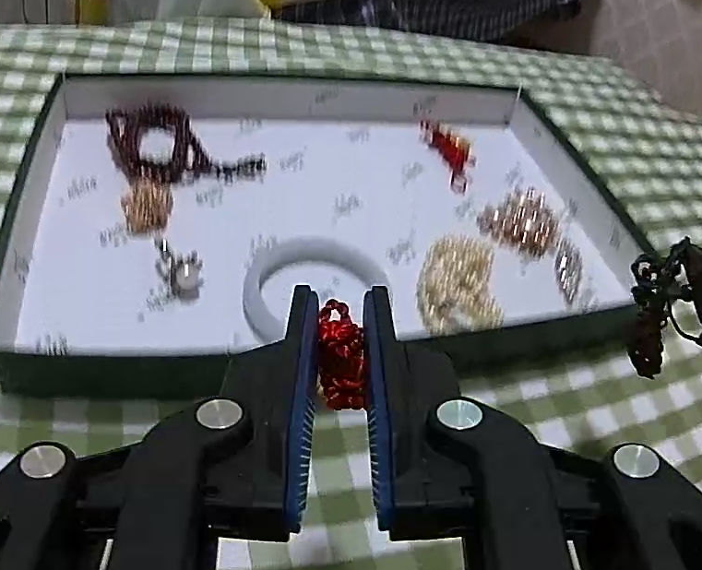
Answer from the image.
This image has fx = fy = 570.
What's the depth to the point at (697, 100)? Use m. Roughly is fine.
Around 1.49 m.
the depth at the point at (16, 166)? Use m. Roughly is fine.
Around 0.29 m.
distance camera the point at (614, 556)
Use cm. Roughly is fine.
Around 6 cm.
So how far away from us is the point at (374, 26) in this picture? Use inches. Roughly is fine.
Around 26 in.
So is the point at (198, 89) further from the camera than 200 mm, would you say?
Yes.
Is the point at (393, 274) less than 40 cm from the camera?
Yes.
